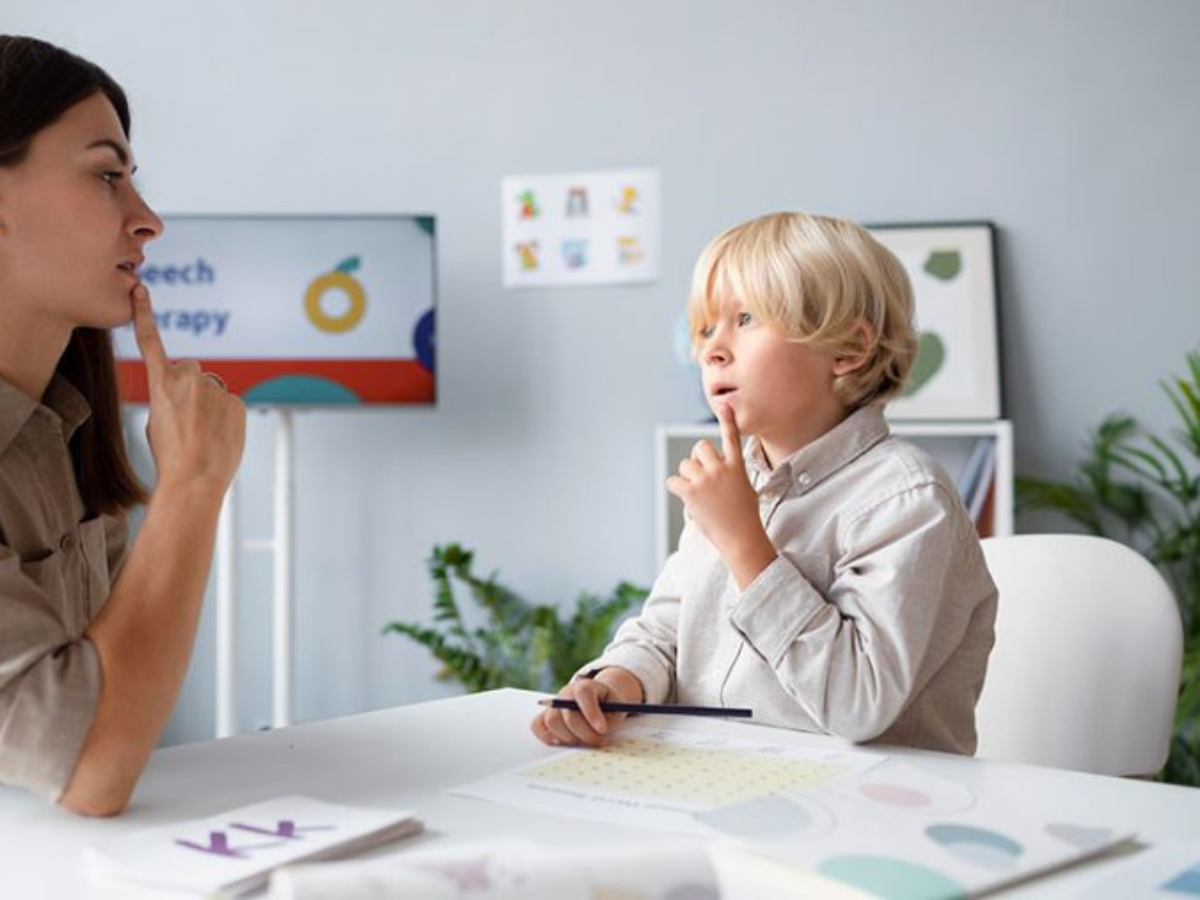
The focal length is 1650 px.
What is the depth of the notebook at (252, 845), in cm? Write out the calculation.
Endpoints: (109, 881), (407, 812)
Physical span: about 18.9 cm
Apparent span = sqrt((407 - 109)^2 + (881 - 812)^2) = 306 px
Distance = focal length * physical span / apparent span = 1650 * 18.9 / 306 = 101.9 cm
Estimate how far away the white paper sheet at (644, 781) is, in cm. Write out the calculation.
Endpoints: (492, 776), (859, 773)
Physical span: about 27.4 cm
Apparent span = sqrt((859 - 492)^2 + (776 - 773)^2) = 367 px
Distance = focal length * physical span / apparent span = 1650 * 27.4 / 367 = 123.2 cm
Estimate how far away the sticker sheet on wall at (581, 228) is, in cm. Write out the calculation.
Endpoints: (501, 228), (661, 228)
Physical span: about 36.9 cm
Apparent span = 661 - 501 = 160 px
Distance = focal length * physical span / apparent span = 1650 * 36.9 / 160 = 380.5 cm
